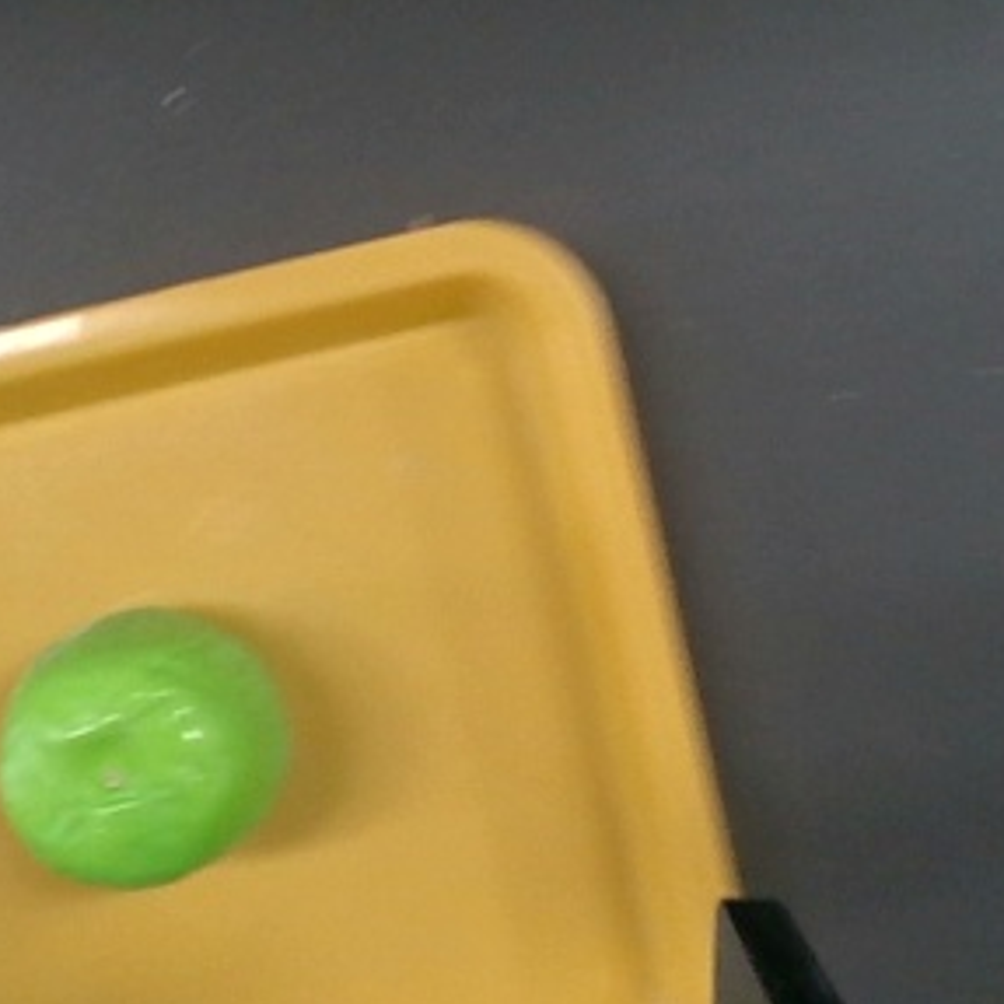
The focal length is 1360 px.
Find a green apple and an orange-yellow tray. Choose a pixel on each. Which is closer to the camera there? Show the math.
Green apple: pixel (141, 743), depth ≈ 32.6 cm
Orange-yellow tray: pixel (435, 991), depth ≈ 39.3 cm
Depths: 32.6 < 39.3
Closer: green apple
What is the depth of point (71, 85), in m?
0.39
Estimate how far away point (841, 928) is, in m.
0.40
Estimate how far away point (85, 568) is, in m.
0.39
